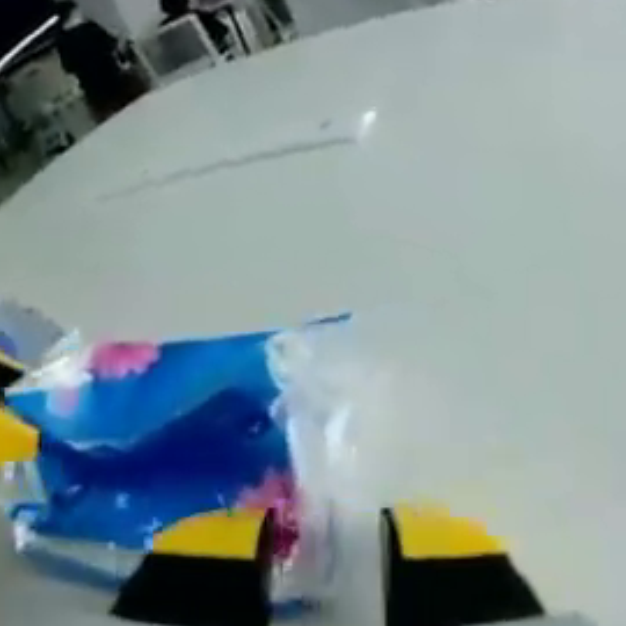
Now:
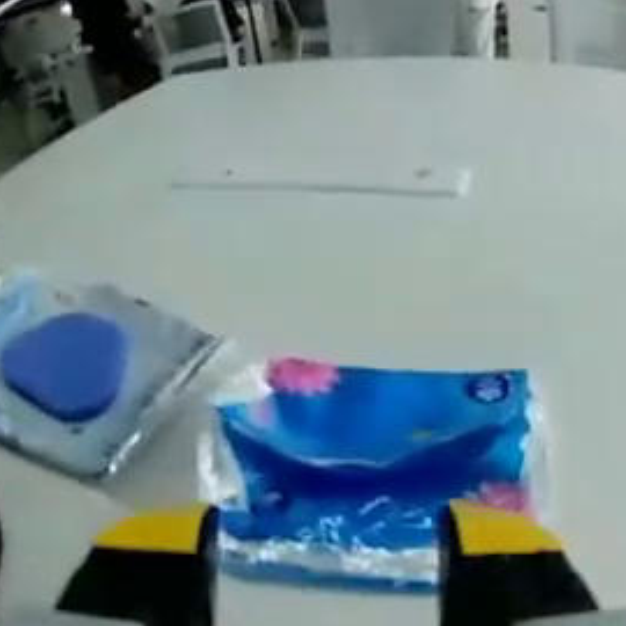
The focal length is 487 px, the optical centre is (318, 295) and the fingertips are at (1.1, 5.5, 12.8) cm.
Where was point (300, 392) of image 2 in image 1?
[113, 377]
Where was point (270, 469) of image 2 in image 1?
[61, 459]
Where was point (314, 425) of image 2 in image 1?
[113, 409]
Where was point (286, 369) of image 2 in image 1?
[106, 355]
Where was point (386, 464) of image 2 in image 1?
[133, 442]
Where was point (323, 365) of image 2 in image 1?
[146, 344]
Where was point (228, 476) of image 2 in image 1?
[24, 470]
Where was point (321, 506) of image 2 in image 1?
[107, 494]
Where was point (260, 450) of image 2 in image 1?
[49, 438]
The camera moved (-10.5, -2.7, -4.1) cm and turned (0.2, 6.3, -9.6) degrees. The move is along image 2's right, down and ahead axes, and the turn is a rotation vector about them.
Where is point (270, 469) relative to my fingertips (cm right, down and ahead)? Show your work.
Match in image 1: (61, 459)
Lens distortion: too large to triangulate
Depth by eye ~ 18.8 cm
Right of the camera ~ -2.0 cm
Down from the camera ~ 7.1 cm
Offset = (right, down, depth) - fingertips = (-2.0, 7.1, 18.8) - (1.1, 5.5, 12.8) = (-3.1, 1.6, 6.0) cm
If I closed now, would that point be between the fingertips? no
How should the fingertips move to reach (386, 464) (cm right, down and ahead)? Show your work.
Match in image 1: (133, 442)
Lens distortion: significant, but it mostly cancels in the depth
Corrected for the turn = (133, 442) rotated by (-0.2, -6.3, 9.6) degrees = (45, 412)
Shift in x = 45 - 386 = -341 px
Pixels from centre = 45 - 318 = -273 px
Depth = (focal length * move right - pixels from centre * move ahead) / shift = (487 * (-10.5) - (-273) * (-4.1)) / (-341) = (-5113.5 - 1119.3) / (-341) = -6232.8 / (-341) = 18.3 cm
Right of the camera ~ 2.7 cm
Down from the camera ~ 6.7 cm
Offset = (right, down, depth) - fingertips = (2.7, 6.7, 18.3) - (1.1, 5.5, 12.8) = (1.6, 1.2, 5.5) cm
If I closed now, would that point be between the fingertips? no
